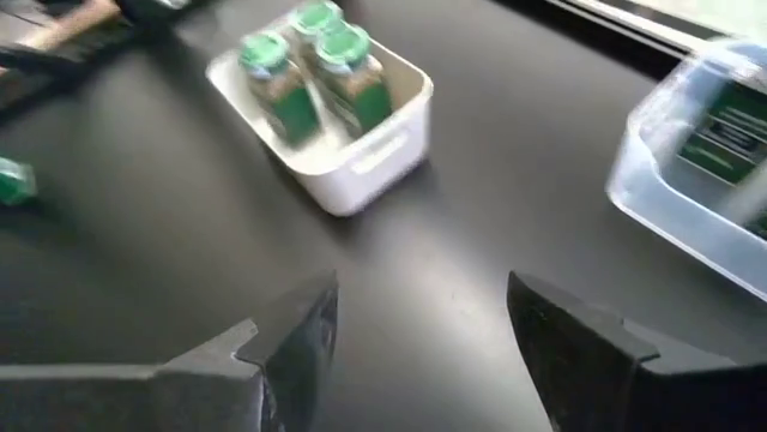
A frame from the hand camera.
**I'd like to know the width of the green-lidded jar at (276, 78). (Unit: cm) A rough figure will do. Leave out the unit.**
5

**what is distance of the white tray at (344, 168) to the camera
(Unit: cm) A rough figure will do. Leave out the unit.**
31

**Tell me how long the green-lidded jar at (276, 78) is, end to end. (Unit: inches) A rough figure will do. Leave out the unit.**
4

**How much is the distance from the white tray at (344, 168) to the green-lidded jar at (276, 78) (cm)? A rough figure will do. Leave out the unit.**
11

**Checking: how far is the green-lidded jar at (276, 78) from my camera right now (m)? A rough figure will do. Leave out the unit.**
0.34

